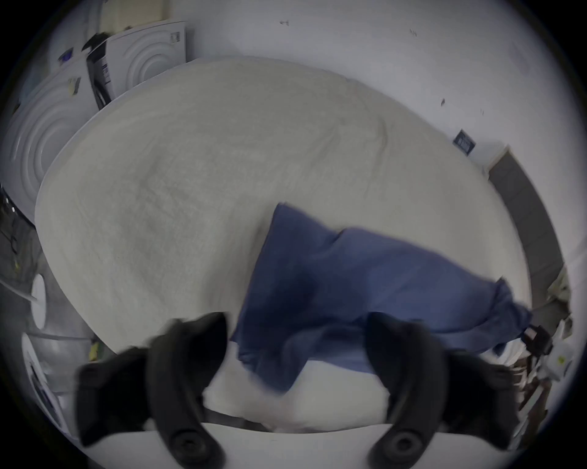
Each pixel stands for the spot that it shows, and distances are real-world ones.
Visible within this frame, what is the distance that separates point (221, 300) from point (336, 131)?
312 mm

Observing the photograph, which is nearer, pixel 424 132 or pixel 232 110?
pixel 232 110

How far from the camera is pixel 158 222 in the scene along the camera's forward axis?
145 mm

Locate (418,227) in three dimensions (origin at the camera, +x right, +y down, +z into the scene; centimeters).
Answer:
(19.0, -1.1, 22.3)

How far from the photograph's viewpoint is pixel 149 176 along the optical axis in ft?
0.535

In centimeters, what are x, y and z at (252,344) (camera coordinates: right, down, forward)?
(-3.4, 9.0, 12.2)

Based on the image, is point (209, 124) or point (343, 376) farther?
point (209, 124)

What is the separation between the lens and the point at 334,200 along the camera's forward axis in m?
0.202

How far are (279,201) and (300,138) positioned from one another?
130 millimetres

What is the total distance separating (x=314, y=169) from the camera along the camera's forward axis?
217mm

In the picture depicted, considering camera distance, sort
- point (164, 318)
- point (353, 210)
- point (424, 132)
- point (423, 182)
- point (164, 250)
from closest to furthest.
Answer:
point (164, 318) → point (164, 250) → point (353, 210) → point (423, 182) → point (424, 132)

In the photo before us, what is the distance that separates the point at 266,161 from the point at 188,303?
18.1 cm

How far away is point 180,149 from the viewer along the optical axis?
7.47 inches

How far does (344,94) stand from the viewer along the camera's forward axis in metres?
0.399

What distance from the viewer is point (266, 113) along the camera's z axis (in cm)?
25.8

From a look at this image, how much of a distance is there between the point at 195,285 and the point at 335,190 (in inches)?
7.36

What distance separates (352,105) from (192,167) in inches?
16.86

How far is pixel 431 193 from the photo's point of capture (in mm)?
277

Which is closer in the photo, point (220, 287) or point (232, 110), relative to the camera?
point (220, 287)

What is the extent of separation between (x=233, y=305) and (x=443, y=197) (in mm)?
438

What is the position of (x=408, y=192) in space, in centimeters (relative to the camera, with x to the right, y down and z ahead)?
(19.6, -7.3, 25.1)

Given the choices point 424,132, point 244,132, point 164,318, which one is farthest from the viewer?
point 424,132

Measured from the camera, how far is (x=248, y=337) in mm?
124
